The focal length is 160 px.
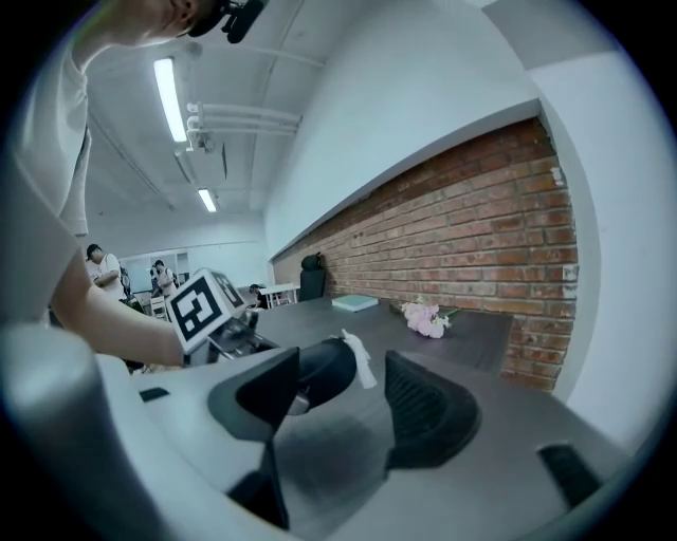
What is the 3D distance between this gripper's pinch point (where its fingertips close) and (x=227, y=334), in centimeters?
11.8

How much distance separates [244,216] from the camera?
14.056ft

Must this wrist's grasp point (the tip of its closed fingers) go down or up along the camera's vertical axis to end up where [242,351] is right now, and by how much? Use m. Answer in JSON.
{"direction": "down", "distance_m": 0.035}

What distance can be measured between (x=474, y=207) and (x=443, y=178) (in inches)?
7.54

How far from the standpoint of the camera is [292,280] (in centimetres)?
288.3

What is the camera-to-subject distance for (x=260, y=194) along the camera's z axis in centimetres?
366.9

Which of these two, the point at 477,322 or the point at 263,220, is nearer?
the point at 477,322

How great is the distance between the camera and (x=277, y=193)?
2631 millimetres

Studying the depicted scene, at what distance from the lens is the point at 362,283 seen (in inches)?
45.42

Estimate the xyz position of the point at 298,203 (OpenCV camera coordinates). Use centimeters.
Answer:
(-48.6, -77.7, 172.3)

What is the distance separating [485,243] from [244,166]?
374.3 centimetres

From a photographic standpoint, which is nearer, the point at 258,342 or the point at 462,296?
the point at 258,342

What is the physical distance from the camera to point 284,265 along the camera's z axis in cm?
338.8

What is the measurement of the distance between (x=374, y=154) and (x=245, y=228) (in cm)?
474.0

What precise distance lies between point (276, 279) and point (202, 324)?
4542 mm

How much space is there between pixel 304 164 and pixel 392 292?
1.551m

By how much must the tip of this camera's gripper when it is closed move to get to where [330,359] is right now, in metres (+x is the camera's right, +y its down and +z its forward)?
(-0.004, 0.046, 0.055)

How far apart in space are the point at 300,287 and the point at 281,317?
35.88 inches

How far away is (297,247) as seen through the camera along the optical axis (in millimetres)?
2389

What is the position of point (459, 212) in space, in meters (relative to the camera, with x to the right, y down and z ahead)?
(0.488, -0.238, 0.545)

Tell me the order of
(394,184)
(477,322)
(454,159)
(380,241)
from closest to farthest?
1. (477,322)
2. (454,159)
3. (394,184)
4. (380,241)

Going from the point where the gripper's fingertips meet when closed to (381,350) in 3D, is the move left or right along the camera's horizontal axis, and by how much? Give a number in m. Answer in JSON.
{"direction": "right", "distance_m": 0.121}

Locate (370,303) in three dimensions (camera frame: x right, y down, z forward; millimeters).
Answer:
(166, 186, 868)

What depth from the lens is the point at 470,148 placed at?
17.25 inches

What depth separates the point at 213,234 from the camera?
3836 millimetres

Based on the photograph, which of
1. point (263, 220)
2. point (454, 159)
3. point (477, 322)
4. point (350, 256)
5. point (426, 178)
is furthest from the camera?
point (263, 220)

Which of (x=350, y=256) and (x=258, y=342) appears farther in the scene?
(x=350, y=256)
